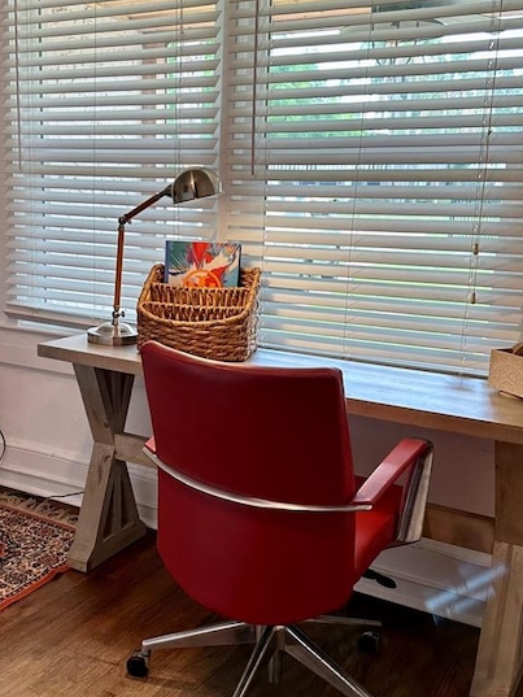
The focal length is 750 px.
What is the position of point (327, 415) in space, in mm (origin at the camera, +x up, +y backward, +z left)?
(-129, -1438, -125)

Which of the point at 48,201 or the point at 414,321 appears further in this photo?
the point at 48,201

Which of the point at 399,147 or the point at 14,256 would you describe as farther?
the point at 14,256

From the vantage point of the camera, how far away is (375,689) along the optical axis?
6.52 ft

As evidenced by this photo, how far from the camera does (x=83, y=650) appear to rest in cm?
207

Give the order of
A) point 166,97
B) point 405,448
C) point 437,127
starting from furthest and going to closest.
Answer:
point 166,97 → point 437,127 → point 405,448

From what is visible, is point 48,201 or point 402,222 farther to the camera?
point 48,201

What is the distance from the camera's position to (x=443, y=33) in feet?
6.86

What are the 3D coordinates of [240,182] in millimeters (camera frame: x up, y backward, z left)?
(549, -2474, 70)

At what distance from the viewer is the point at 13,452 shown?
312cm

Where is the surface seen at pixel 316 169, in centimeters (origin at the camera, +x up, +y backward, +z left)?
(56, -234, -17)

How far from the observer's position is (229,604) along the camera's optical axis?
5.42 ft

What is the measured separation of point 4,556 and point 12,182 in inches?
56.3

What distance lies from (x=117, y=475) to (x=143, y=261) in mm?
769

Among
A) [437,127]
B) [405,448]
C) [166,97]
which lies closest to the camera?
[405,448]

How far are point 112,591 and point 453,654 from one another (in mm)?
1050

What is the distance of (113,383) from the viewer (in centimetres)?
247

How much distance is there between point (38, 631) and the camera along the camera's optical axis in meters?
2.15

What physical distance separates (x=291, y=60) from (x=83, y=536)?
1688 millimetres

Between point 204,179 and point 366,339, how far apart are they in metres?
0.69

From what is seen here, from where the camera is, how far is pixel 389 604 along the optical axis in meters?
2.42

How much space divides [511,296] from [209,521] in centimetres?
109

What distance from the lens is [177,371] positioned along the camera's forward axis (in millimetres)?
1533
